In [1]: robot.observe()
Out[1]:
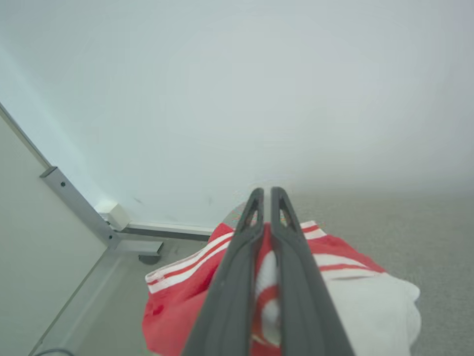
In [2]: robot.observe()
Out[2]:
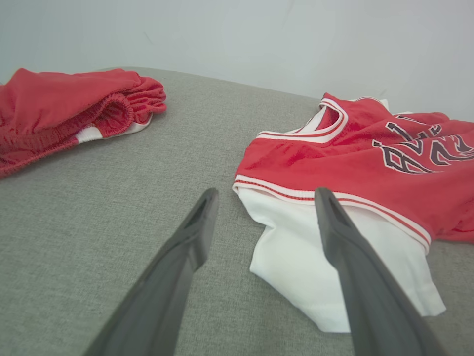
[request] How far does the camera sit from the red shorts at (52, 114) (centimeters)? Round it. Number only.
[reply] 21
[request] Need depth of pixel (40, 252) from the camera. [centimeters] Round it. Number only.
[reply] 17
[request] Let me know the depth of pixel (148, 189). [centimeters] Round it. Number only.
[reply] 21
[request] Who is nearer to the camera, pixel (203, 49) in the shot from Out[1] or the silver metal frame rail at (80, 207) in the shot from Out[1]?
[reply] pixel (203, 49) in the shot from Out[1]
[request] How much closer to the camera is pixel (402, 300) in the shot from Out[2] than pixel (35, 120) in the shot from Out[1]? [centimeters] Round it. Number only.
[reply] 58
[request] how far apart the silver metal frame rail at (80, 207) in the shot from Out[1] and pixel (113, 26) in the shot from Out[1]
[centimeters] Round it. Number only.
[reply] 47
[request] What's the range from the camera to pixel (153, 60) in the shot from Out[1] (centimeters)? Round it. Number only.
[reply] 49
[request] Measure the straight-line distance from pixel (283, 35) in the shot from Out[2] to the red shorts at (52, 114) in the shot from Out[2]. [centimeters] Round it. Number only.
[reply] 51
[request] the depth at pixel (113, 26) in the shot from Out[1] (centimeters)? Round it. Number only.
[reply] 48
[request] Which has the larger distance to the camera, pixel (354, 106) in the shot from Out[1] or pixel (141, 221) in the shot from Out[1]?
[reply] pixel (141, 221) in the shot from Out[1]
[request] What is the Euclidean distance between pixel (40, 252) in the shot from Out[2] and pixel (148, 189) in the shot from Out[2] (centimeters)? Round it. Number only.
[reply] 8
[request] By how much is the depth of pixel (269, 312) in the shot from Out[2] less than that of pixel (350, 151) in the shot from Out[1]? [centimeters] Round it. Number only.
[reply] 30
